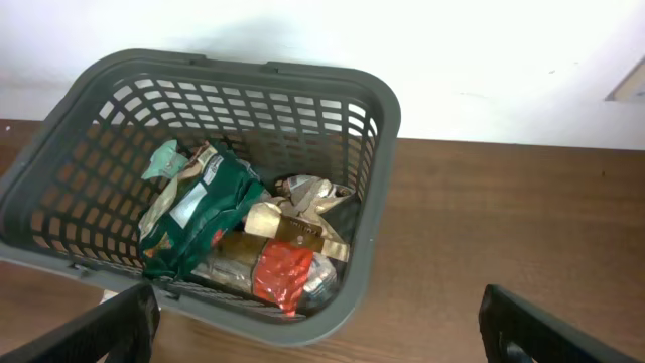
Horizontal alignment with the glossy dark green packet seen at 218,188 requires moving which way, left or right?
That's left.

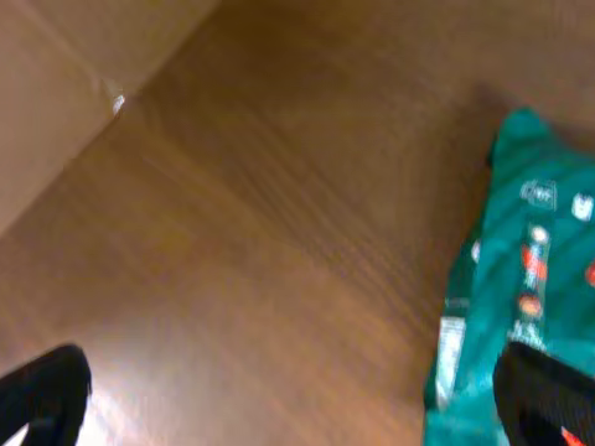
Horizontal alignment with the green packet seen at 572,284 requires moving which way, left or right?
That's right.

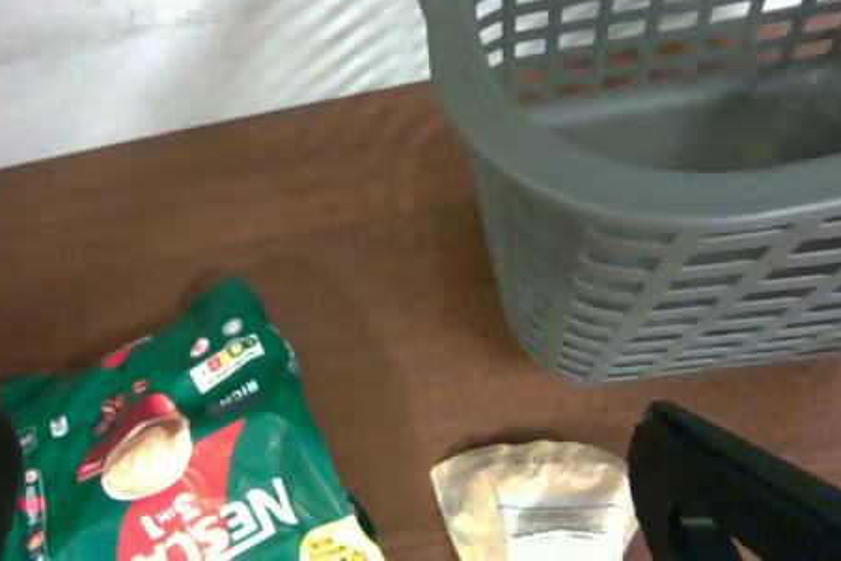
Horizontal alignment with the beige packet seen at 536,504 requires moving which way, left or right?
That's right.

